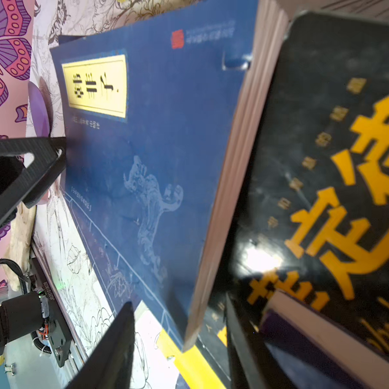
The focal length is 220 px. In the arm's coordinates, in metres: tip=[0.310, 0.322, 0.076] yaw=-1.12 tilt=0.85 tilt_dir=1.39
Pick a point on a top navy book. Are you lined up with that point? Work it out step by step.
Top navy book: pixel (153, 152)
Spot straight below the gripper: (185, 309)
Gap right in the image: about -0.017 m
Gap up in the image: about 0.067 m
Image right, in the arm's axes = (cos(yaw), sin(yaw)) = (cos(-1.12), sin(-1.12)) = (0.436, -0.900)
Image up, in the arm's axes = (-sin(yaw), cos(yaw)) = (0.900, 0.436)
Move = gap right * image right + gap up * image up = -0.017 * (0.436, -0.900) + 0.067 * (0.900, 0.436) = (0.053, 0.045) m
Target = tip + move = (0.310, 0.322) + (0.053, 0.045) = (0.363, 0.367) m
Length of the move = sqrt(0.053^2 + 0.045^2) = 0.070 m
Lined up (within 0.02 m)? 0.070 >= 0.02, so no
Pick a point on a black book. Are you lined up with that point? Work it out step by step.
Black book: pixel (379, 168)
Spot straight below the gripper: (185, 309)
Gap right in the image: about 0.065 m
Gap up in the image: about 0.055 m
Image right, in the arm's axes = (cos(yaw), sin(yaw)) = (cos(-1.12), sin(-1.12)) = (0.436, -0.900)
Image up, in the arm's axes = (-sin(yaw), cos(yaw)) = (0.900, 0.436)
Move = gap right * image right + gap up * image up = 0.065 * (0.436, -0.900) + 0.055 * (0.900, 0.436) = (0.078, -0.035) m
Target = tip + move = (0.310, 0.322) + (0.078, -0.035) = (0.388, 0.287) m
Length of the move = sqrt(0.078^2 + (-0.035)^2) = 0.085 m
Lined up (within 0.02 m)? 0.085 >= 0.02, so no
